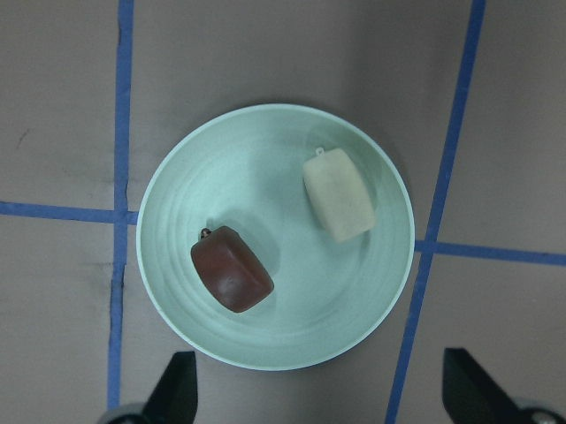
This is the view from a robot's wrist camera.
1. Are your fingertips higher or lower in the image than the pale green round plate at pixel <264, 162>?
lower
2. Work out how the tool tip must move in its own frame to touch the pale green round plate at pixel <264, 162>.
2.8 cm to the left, then 8.0 cm up, then 15.2 cm forward
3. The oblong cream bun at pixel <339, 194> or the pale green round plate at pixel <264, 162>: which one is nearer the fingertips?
the oblong cream bun
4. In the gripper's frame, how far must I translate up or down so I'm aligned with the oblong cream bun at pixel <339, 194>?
5.7 cm up
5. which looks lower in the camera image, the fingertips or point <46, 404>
point <46, 404>
